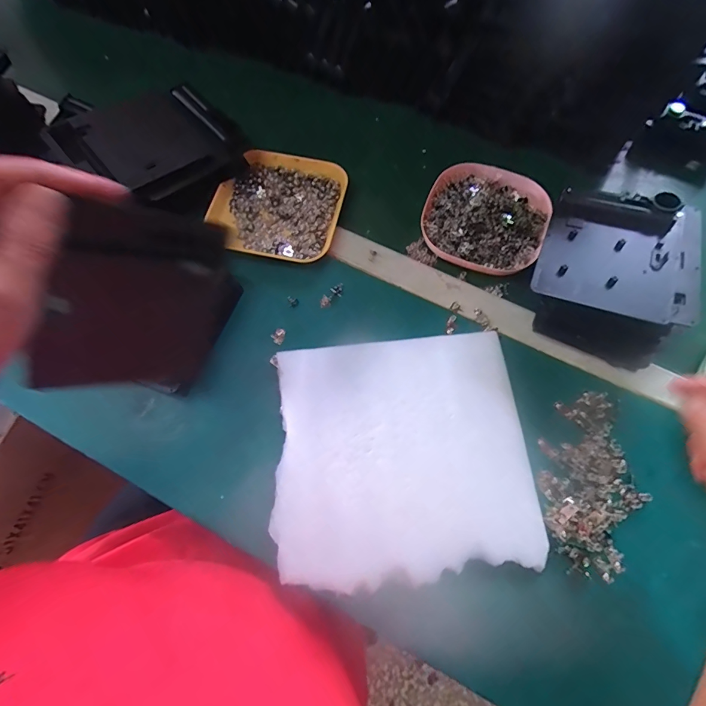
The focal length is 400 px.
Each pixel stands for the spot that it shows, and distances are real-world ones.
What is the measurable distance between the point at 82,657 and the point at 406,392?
0.954 feet

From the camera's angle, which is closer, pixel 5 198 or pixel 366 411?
pixel 5 198

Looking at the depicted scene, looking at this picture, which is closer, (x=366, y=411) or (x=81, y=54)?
(x=366, y=411)

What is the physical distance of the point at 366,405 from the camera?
0.380 meters

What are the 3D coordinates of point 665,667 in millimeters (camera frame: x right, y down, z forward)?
(247, 249, 313)

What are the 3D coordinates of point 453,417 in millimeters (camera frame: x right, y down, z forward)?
(95, 61, 375)

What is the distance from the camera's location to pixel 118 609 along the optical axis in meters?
0.247

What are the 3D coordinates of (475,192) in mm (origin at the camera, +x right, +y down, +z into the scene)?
(140, -182, 450)

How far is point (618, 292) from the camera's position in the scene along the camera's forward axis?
346mm

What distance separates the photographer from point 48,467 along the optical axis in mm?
546

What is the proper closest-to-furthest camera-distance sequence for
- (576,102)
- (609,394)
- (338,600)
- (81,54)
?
(338,600) < (609,394) < (576,102) < (81,54)

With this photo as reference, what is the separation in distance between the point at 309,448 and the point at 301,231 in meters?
0.246

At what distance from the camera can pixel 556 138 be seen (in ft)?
1.537

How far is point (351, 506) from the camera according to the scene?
0.356 meters

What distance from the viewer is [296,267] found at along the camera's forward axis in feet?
1.446

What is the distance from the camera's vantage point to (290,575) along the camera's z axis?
1.106ft

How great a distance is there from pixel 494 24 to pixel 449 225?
21.0 cm

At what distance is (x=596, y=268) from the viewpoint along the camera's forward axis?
0.360 meters

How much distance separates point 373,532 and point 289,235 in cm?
32.4

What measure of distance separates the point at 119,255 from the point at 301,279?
21.9 centimetres

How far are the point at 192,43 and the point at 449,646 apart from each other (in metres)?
0.798

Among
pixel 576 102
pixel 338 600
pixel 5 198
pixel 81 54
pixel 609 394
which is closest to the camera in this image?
pixel 5 198

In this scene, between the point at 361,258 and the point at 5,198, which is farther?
the point at 361,258
